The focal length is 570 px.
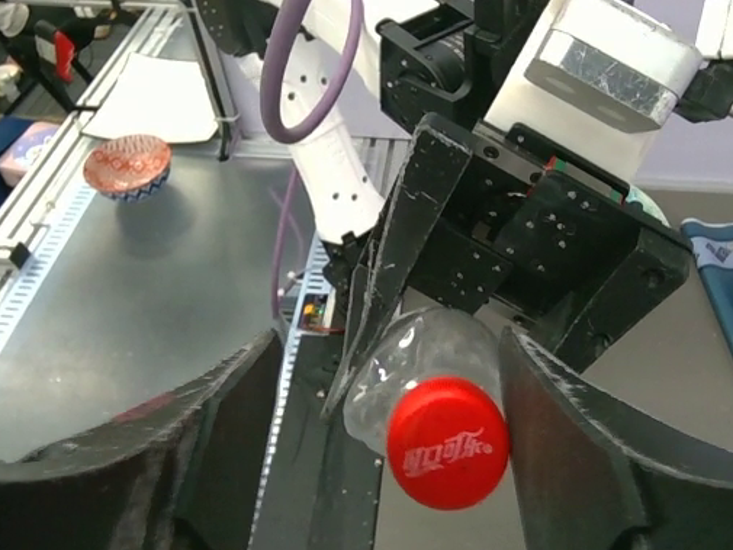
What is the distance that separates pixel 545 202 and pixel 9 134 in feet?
5.196

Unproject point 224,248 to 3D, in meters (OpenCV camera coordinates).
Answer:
(-0.190, -0.035, 0.777)

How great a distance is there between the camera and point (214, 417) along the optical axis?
98 millimetres

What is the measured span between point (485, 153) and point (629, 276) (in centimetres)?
6.7

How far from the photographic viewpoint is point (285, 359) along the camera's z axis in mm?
662

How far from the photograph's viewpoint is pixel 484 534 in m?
0.536

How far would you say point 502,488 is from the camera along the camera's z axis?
0.561 meters

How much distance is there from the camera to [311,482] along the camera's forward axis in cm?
57.4

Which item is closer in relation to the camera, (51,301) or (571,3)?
(571,3)

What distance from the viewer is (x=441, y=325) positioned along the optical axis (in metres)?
0.198

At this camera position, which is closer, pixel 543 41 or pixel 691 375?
pixel 543 41

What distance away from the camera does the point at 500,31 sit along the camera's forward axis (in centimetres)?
25.5

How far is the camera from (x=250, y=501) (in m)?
0.124

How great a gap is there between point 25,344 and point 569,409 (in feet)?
2.483

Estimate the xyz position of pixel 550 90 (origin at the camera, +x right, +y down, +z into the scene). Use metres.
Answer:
(0.059, -0.059, 0.177)

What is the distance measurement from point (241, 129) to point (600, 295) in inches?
31.01

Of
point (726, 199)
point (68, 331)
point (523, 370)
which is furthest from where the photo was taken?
point (726, 199)
